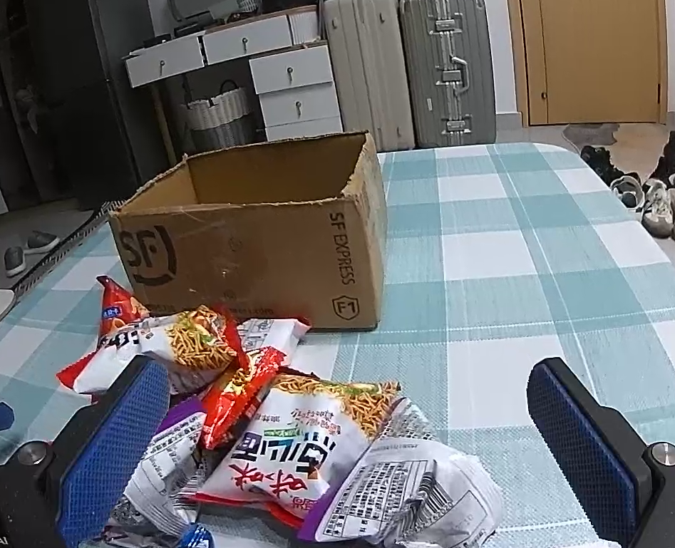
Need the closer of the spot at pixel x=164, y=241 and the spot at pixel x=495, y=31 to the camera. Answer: The spot at pixel x=164, y=241.
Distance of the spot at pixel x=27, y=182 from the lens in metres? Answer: 2.51 meters.
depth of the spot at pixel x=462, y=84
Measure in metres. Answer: 1.72 meters.
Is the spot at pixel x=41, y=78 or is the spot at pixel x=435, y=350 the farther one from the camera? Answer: The spot at pixel x=41, y=78.
